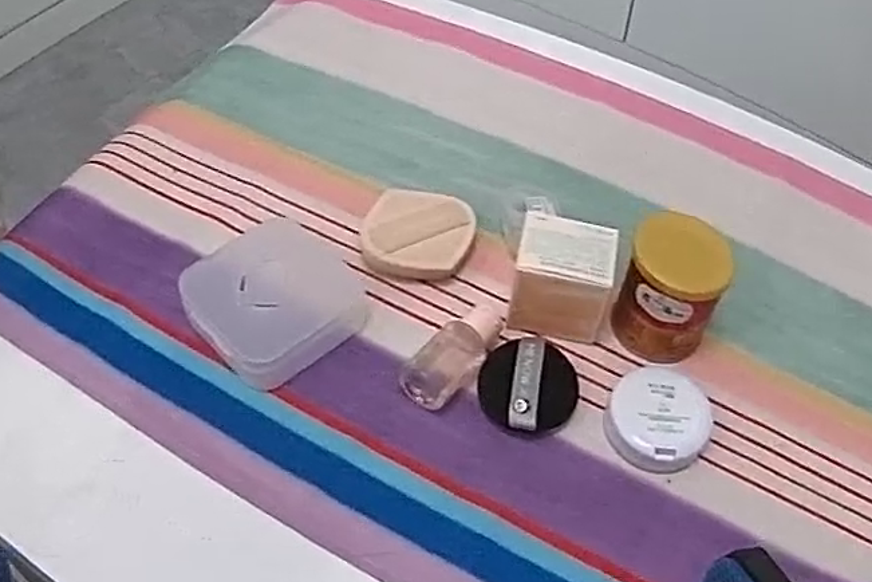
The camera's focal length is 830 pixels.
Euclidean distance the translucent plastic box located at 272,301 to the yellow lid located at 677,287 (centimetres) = 21.0
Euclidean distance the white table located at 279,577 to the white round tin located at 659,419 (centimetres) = 20.4
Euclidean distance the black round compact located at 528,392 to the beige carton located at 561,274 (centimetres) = 6.3
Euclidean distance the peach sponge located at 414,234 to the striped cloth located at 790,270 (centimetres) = 24.9
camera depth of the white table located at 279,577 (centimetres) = 36.8
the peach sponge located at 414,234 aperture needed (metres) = 0.067
